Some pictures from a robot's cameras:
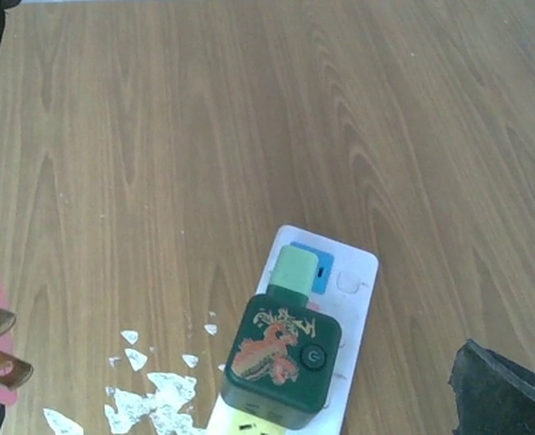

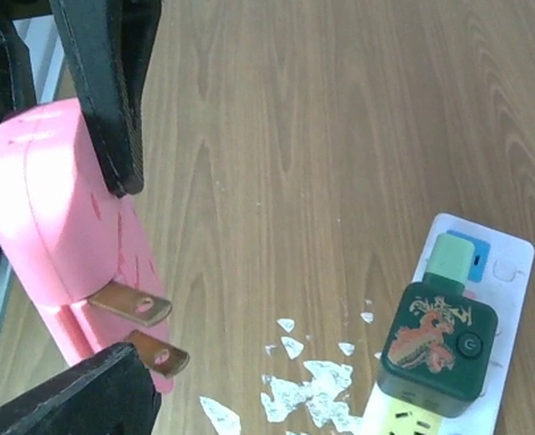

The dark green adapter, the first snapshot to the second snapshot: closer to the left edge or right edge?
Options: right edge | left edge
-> right edge
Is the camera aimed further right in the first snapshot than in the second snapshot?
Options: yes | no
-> yes
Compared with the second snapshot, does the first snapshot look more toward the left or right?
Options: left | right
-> right
